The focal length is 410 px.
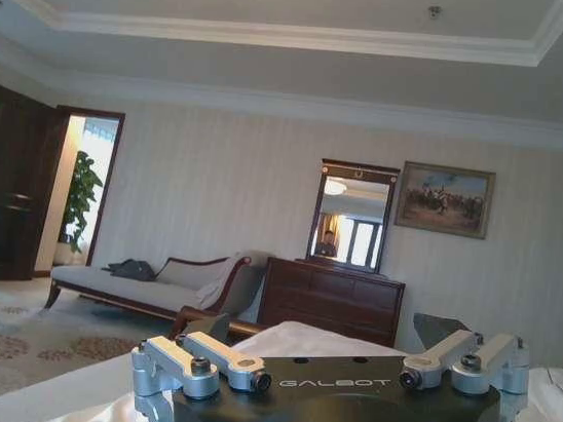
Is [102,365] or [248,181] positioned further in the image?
[248,181]

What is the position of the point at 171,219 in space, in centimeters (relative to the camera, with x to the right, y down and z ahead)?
(-111.2, 8.4, 413.3)

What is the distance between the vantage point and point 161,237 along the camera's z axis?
412.6 centimetres

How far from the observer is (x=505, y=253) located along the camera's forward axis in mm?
3297

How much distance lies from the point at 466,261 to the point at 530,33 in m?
1.778

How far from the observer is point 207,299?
10.635 feet

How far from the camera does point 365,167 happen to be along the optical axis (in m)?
3.643

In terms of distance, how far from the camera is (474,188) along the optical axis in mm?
3433

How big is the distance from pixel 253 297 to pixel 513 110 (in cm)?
272.3

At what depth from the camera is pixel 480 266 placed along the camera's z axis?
3.335 metres

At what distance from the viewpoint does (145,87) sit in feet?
14.460

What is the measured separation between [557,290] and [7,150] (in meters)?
5.254

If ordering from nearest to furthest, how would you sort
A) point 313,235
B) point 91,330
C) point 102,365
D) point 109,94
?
1. point 102,365
2. point 91,330
3. point 313,235
4. point 109,94

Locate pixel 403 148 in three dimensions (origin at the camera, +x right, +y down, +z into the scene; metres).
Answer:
(1.103, -0.569, 3.643)

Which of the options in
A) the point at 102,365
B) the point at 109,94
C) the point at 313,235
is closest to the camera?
the point at 102,365

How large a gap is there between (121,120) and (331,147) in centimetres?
227.5

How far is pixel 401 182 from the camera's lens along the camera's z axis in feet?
11.813

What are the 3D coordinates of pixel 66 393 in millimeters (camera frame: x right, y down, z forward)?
(-605, 515, 1136)

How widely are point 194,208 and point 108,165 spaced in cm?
119.7

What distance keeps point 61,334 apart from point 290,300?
169.9 cm

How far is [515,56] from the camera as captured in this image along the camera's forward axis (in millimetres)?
2598

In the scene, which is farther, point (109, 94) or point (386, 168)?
point (109, 94)
